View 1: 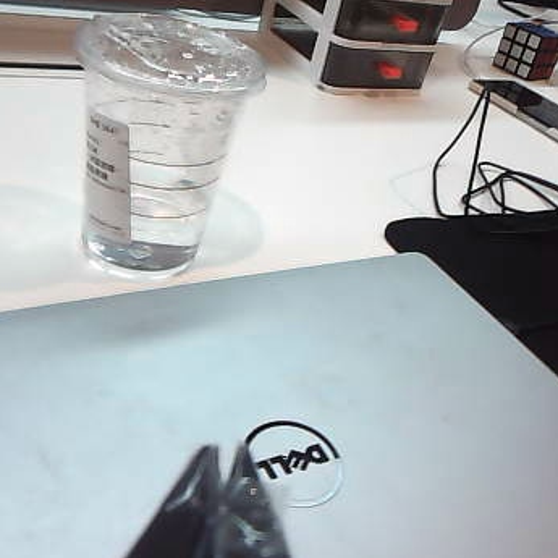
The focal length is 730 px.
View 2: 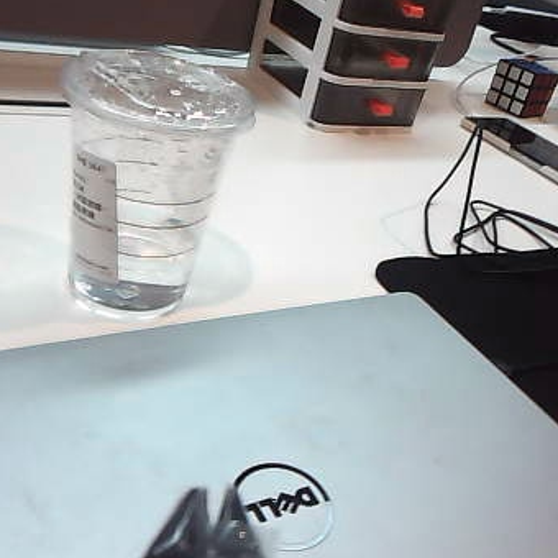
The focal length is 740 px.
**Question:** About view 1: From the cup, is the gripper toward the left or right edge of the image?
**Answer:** Right

